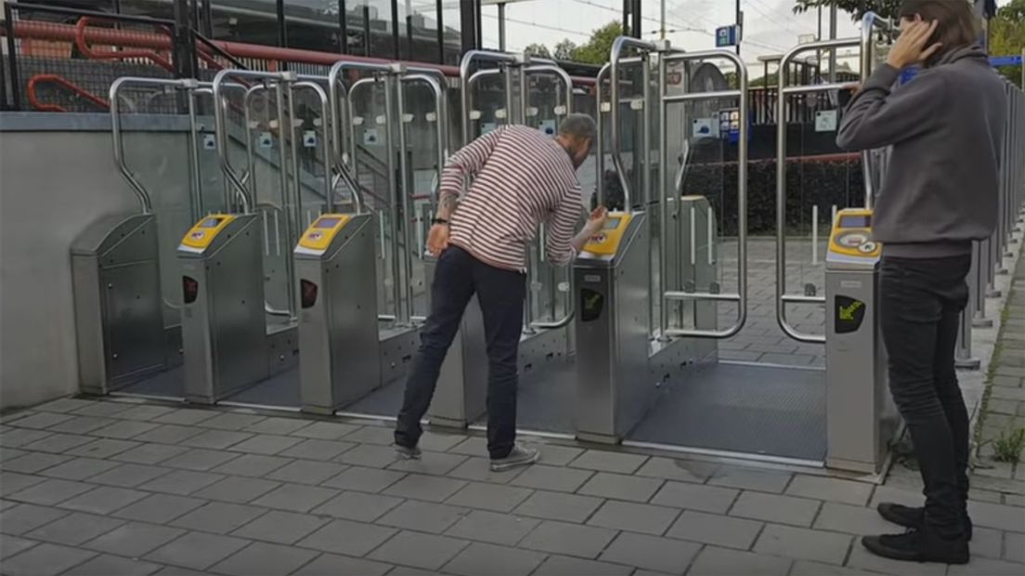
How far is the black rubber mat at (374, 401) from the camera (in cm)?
544.1
